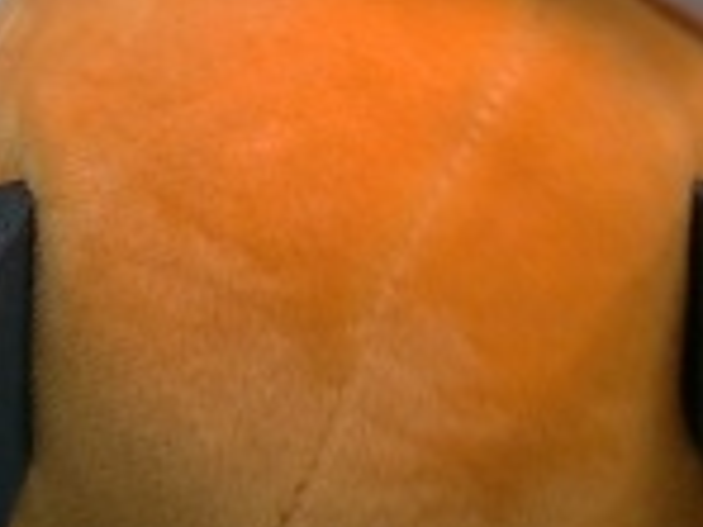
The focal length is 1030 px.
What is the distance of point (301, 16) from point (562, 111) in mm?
26

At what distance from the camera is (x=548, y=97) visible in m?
0.10

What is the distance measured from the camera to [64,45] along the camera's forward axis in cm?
9.1

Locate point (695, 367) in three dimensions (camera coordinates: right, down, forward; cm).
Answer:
(3.0, 0.9, 9.3)

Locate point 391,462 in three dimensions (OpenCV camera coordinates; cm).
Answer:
(0.3, 1.5, 8.0)

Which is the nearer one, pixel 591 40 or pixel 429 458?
pixel 429 458

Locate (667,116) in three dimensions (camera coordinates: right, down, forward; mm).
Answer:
(28, -13, 95)

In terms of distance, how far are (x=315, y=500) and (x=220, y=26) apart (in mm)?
40

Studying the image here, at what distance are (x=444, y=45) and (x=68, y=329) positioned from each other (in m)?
0.04

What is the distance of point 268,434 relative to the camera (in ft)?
0.26

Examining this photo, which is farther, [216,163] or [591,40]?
[591,40]

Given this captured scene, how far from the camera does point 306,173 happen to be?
0.08 meters

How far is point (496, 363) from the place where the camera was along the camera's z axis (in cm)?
8.3

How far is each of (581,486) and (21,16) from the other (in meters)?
0.07

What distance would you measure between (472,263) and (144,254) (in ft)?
0.09

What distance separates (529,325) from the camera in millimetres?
84

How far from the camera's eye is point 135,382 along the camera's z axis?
82 millimetres

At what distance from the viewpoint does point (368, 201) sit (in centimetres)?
8.4

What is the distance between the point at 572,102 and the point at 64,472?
56 millimetres

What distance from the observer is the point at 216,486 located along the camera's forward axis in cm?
8.0
